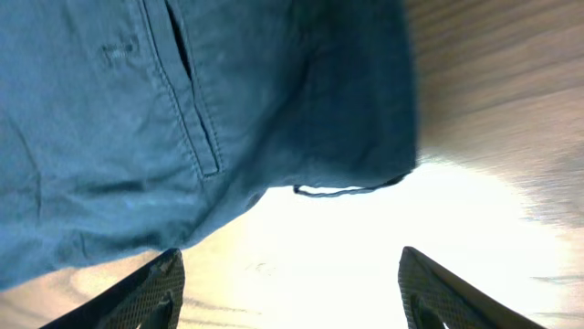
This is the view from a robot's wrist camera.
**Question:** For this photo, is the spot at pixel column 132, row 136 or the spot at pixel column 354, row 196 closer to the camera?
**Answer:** The spot at pixel column 354, row 196

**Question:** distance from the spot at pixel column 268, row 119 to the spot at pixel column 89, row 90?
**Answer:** 4 inches

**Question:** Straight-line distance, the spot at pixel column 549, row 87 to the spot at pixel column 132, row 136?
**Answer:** 8 inches

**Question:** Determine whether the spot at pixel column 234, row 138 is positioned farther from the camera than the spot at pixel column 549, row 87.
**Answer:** Yep

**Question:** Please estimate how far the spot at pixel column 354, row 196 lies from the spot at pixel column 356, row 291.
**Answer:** 2 inches

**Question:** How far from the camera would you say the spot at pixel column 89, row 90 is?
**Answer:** 7 inches

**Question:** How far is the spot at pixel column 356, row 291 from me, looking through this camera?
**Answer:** 6 inches

